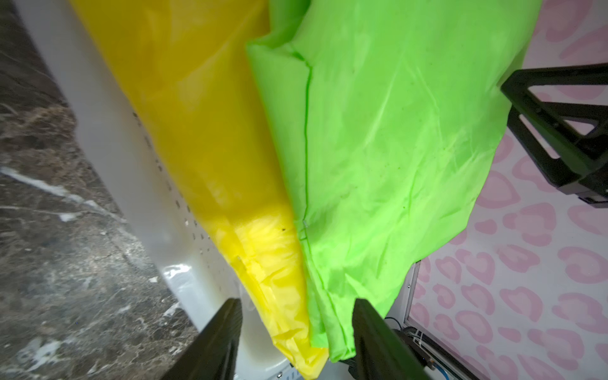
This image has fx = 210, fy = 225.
**How far forward is the green raincoat at pixel (394, 148), measured from the fingertips along where the gripper points, in millimetres?**
49 mm

**Does reaching the green raincoat at pixel (394, 148) mean moving the hand left or right?**
right

**Report the green raincoat at pixel (394, 148)'s offset above or below the gripper's aim line in the tool frame. I need it in millimetres.**
up by 55 mm

